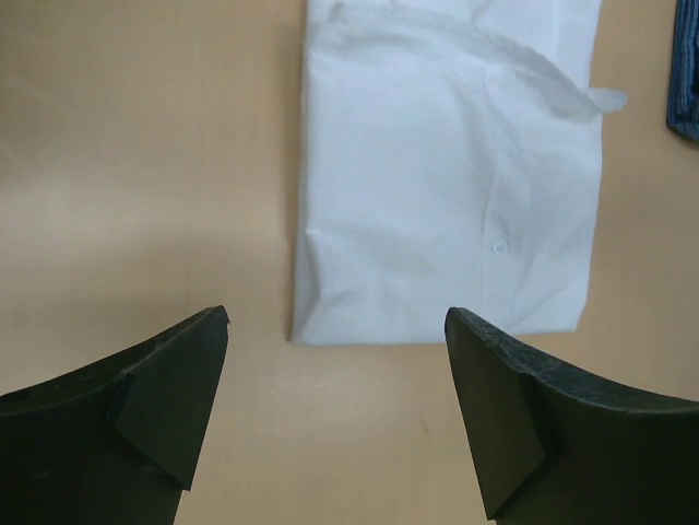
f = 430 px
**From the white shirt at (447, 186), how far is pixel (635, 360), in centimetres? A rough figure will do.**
around 31 centimetres

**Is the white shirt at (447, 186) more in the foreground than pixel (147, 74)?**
no

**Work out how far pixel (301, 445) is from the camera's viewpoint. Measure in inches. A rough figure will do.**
around 11 inches

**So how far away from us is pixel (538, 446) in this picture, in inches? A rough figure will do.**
around 3 inches

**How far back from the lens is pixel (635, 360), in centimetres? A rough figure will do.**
around 45 centimetres

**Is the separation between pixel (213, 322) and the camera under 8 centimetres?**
no

